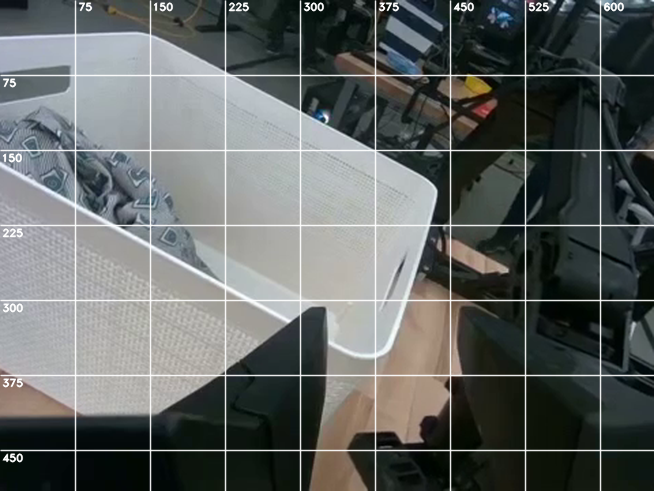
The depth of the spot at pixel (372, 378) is 52.1 cm.
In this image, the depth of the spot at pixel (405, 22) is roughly 237.2 cm.
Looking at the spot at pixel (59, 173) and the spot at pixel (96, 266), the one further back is the spot at pixel (59, 173).
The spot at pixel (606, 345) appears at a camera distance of 26.7 cm.
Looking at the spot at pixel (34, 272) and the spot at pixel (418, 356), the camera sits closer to the spot at pixel (34, 272).
